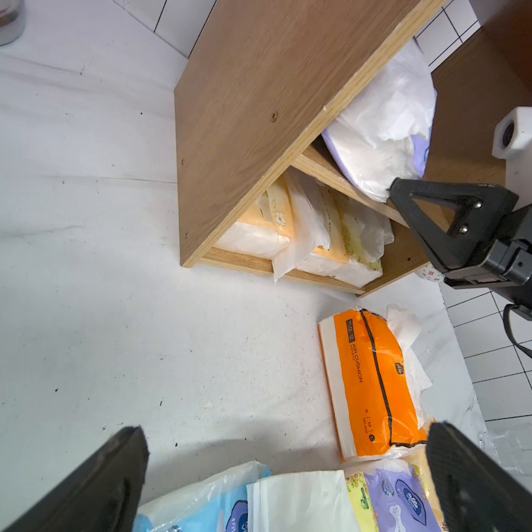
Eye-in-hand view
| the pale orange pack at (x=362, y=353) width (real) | 8.8 centimeters |
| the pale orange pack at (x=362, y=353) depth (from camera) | 34.8 centimeters |
